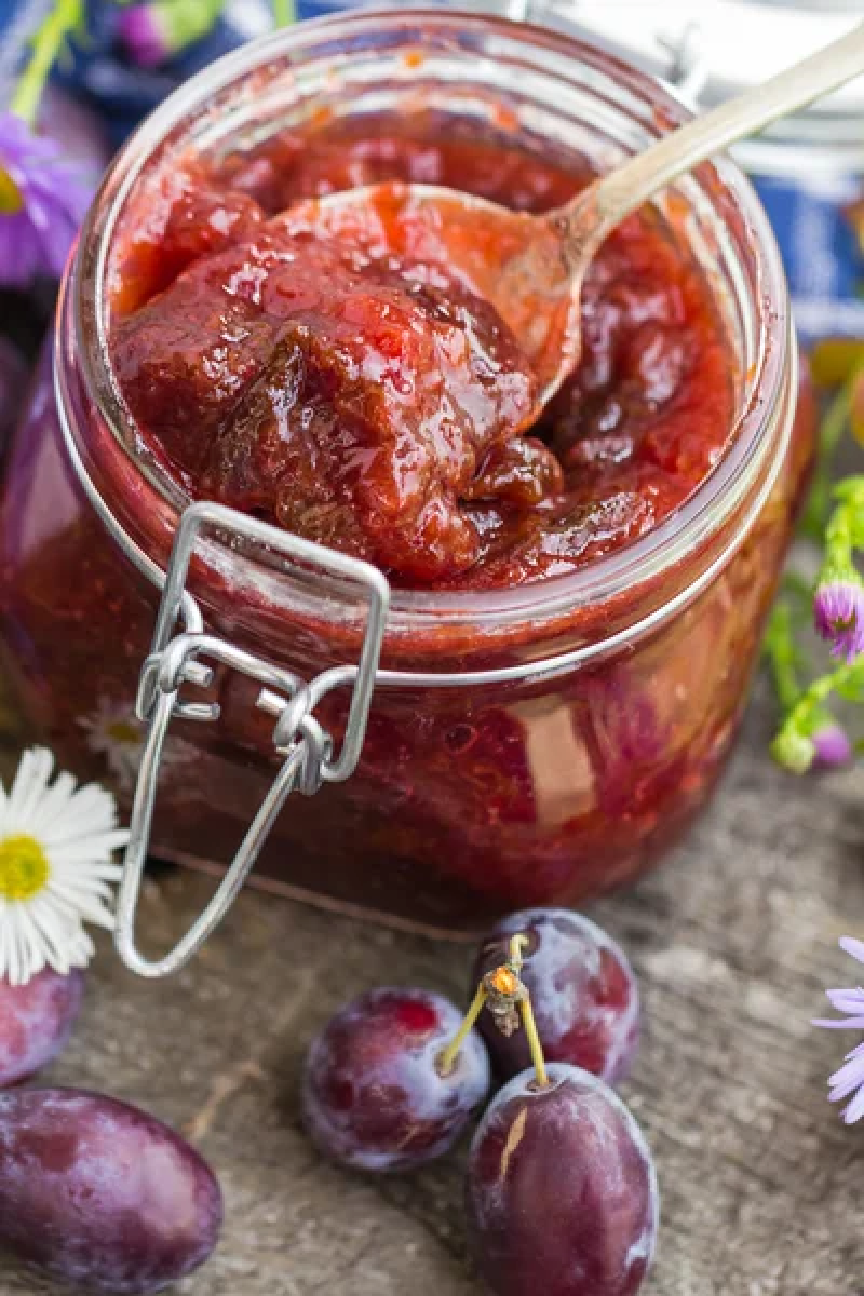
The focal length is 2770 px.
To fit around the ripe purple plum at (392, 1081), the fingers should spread 2.7 cm.
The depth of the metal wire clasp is 35.5 cm.
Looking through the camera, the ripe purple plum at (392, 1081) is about 38.8 cm away.
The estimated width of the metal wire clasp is 3.0 cm.
